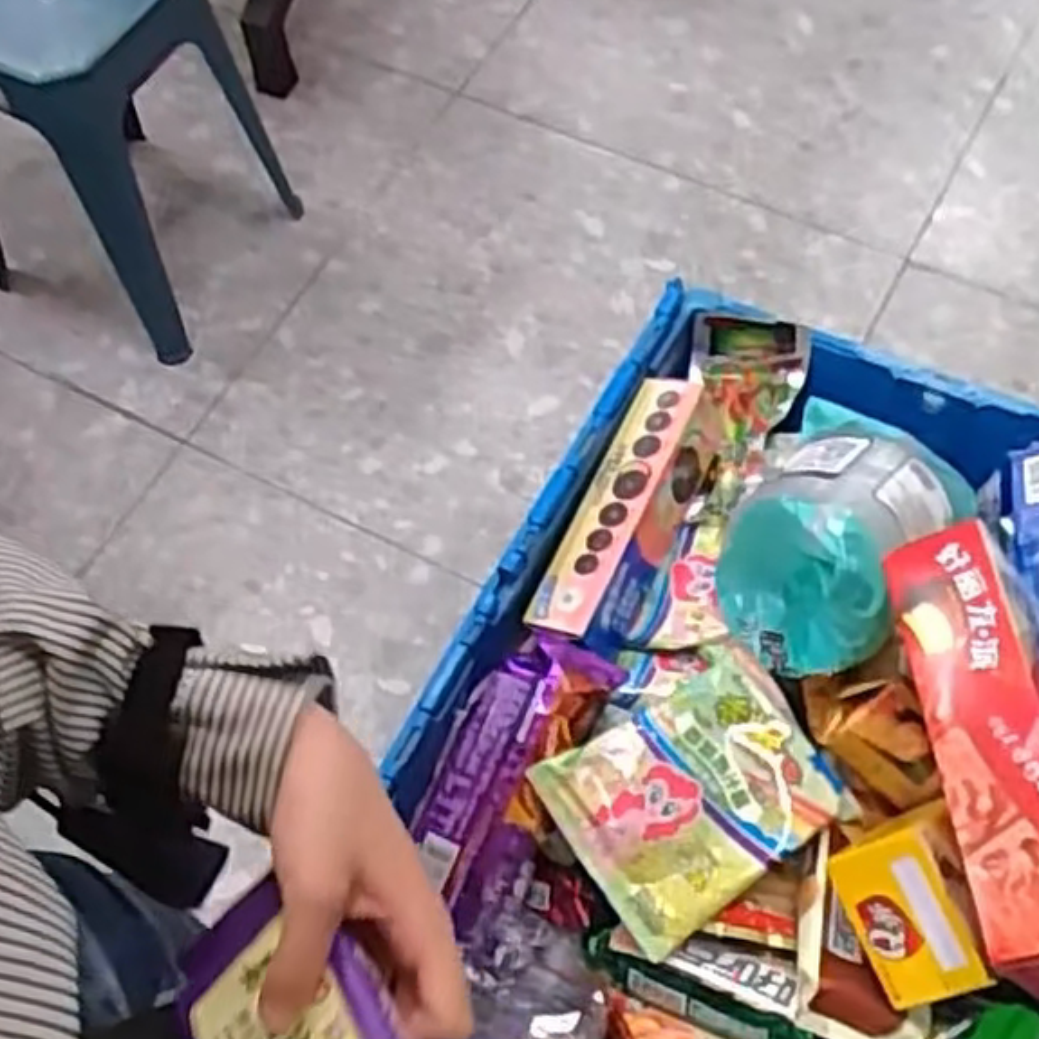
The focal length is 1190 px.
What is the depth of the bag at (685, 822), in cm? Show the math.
Edge pixels: (585, 872), (801, 729)
Actual span: about 15.8 cm
Span in the image = sqrt((801 - 585)^2 + (872 - 729)^2) = 259 px
Depth = focal length * actual span / span in the image = 1190 * 15.8 / 259 = 72.6 cm
